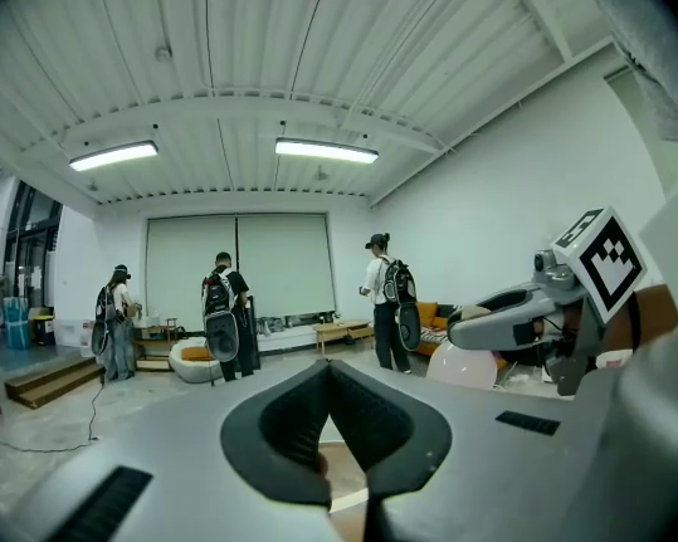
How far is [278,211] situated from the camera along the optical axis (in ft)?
11.529

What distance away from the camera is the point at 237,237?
3295 millimetres

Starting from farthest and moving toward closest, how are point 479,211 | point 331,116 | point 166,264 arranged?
point 166,264 > point 479,211 > point 331,116

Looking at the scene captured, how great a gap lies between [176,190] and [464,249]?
4.748 m

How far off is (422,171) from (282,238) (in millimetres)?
2833

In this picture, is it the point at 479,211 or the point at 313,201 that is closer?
the point at 479,211

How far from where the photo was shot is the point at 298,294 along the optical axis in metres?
3.640

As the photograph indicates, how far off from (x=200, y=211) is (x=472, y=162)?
4.414 meters

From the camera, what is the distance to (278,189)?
333.8 cm

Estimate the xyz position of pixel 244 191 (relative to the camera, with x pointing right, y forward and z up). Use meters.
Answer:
(-1.769, 3.177, 1.516)

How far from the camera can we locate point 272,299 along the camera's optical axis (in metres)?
3.431

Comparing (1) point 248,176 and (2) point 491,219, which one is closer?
(2) point 491,219

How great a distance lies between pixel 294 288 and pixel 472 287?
2984 millimetres

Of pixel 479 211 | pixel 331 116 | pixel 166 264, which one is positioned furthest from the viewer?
pixel 166 264

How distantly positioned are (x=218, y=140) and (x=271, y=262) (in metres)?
2.254

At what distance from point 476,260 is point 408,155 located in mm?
1898

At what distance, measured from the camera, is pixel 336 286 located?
3.737 meters

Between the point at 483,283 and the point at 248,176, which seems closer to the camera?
the point at 483,283

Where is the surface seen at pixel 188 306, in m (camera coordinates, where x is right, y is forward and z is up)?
(-2.745, 2.829, -0.651)

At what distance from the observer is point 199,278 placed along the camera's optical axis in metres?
2.964

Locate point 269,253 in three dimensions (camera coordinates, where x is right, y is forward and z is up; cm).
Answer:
(-133.9, 351.0, 34.5)

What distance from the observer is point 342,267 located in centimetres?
381.9

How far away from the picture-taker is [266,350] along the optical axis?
3035mm
